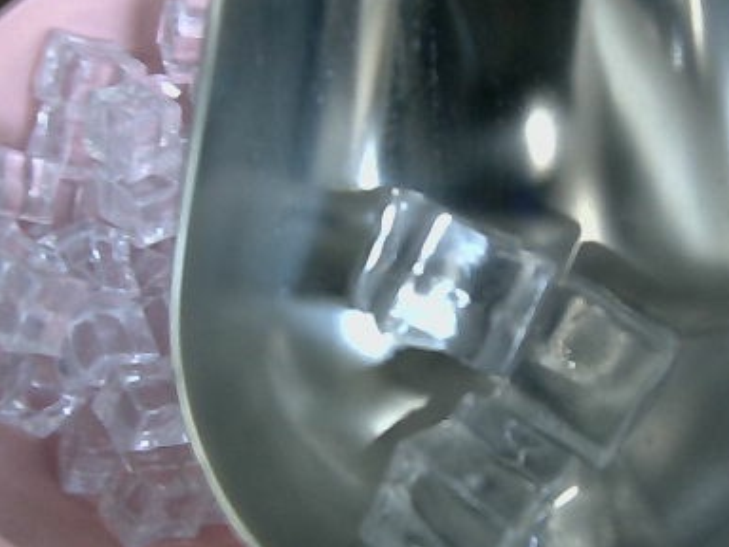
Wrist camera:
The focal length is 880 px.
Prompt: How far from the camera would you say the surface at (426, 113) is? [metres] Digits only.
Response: 0.154

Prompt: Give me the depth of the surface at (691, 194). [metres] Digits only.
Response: 0.150

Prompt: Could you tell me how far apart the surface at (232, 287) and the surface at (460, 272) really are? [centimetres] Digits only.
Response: 3.9

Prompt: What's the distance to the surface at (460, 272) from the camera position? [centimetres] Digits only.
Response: 14.7

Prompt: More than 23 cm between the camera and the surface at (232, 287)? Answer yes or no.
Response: no

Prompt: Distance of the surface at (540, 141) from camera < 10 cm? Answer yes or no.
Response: no

